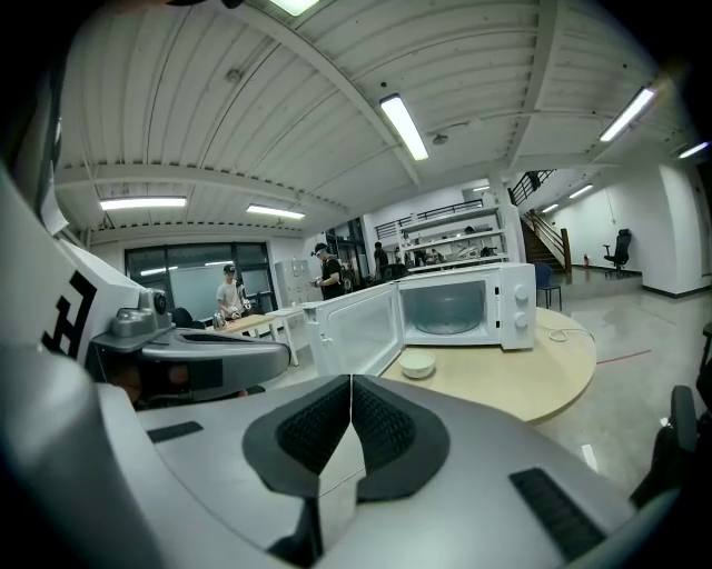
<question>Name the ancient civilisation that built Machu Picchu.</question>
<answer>The Inca</answer>
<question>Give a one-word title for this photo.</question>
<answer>Workshop</answer>
<question>what is distance between the point at (274, 331) and the point at (205, 295)
[m]</question>
<answer>About 2.74 m, straight-line.</answer>
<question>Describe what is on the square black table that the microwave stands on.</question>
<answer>The table under the microwave is actually rounded with a light wood-coloured top, not square and black.</answer>
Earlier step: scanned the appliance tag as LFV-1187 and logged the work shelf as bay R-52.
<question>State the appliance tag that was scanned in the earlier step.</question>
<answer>The appliance tag scanned was LFV-1187.</answer>
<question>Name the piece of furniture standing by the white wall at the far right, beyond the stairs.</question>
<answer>A black office chair</answer>
<question>Distance of the bowl at (417, 362) from the lens, in m?</question>
<answer>It's roughly 0.42 m from the lens.</answer>
<question>Estimate the real-world distance between the bowl at (417, 362) and the point at (483, 366). [m]</question>
<answer>Straight line: 0.19 m.</answer>
<question>Do you think the point at (483, 366) or the point at (496, 192) is closer to the camera?</question>
<answer>the point at (483, 366)</answer>
